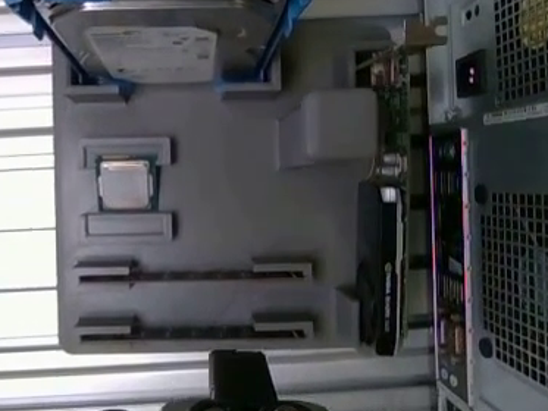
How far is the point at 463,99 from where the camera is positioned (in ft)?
1.200

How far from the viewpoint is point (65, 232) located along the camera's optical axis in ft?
1.158

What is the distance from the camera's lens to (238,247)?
36.9 centimetres

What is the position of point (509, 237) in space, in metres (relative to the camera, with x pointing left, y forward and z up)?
(-0.115, 0.303, -0.015)

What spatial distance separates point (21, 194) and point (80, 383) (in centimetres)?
12.9

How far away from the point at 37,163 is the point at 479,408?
0.980 feet

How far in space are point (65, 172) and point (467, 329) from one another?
0.255 meters

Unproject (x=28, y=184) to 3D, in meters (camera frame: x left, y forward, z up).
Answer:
(0.158, 0.357, 0.014)

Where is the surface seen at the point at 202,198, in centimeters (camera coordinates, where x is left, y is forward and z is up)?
(4.6, 36.5, 0.4)

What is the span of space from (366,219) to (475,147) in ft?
0.225

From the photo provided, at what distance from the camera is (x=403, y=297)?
1.023 feet

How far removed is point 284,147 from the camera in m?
0.355

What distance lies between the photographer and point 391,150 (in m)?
0.311

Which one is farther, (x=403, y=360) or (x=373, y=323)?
(x=403, y=360)

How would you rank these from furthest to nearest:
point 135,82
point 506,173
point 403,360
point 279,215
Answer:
1. point 403,360
2. point 279,215
3. point 135,82
4. point 506,173

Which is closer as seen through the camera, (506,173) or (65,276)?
(506,173)

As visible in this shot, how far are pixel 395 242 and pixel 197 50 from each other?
0.140 m

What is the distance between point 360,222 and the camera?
34.7 cm

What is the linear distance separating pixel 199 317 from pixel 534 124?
0.216 metres

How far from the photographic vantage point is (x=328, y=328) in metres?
0.380

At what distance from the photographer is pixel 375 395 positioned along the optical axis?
15.57 inches

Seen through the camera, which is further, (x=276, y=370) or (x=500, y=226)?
(x=276, y=370)

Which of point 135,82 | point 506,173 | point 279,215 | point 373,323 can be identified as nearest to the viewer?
point 506,173
